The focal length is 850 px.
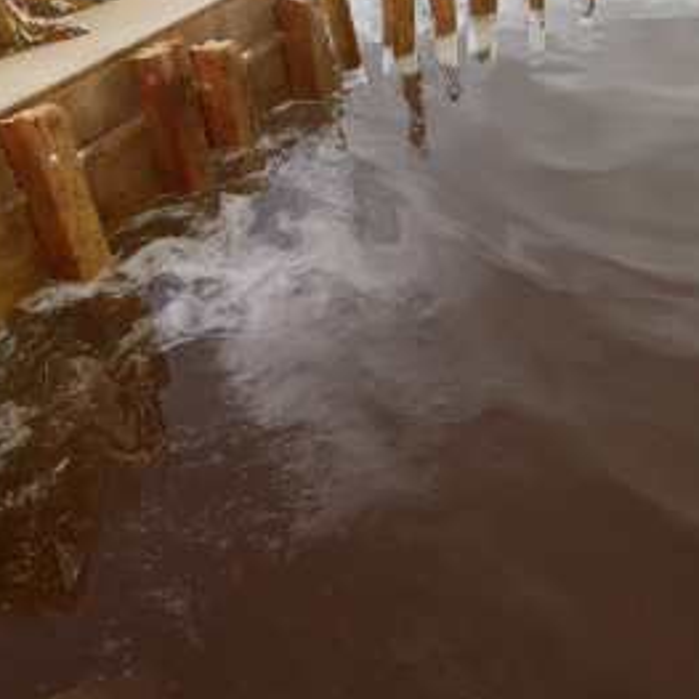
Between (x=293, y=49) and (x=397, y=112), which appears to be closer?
(x=293, y=49)

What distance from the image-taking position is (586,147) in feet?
32.9

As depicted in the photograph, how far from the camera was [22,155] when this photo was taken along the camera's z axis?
650 centimetres

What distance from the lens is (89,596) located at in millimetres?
5245

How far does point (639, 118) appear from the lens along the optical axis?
10.5 metres

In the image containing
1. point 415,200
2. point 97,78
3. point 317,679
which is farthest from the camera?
point 415,200

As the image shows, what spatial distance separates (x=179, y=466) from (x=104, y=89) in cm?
368

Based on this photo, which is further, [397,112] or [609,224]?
[397,112]

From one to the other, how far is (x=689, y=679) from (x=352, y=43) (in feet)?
27.7

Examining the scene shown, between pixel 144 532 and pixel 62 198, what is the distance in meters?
2.88

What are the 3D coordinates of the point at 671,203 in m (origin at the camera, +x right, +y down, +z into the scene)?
(2.85, -1.36, 8.59)

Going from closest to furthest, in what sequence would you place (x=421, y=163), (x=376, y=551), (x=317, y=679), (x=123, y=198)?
(x=317, y=679) < (x=376, y=551) < (x=123, y=198) < (x=421, y=163)

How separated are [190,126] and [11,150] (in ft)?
6.57

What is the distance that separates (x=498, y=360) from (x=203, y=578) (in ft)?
9.47

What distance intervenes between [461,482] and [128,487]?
235 centimetres

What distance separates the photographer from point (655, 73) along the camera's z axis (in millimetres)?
11676

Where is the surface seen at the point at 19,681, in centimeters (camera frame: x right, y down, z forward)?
(-194, 196, 474)

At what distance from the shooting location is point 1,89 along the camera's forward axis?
7246 mm

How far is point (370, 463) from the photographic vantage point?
19.7 feet

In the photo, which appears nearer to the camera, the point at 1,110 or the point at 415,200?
the point at 1,110

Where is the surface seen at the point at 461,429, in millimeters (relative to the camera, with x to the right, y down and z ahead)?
(716, 552, 6203)

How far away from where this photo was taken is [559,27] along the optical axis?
46.8ft

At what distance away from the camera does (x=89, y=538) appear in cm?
570
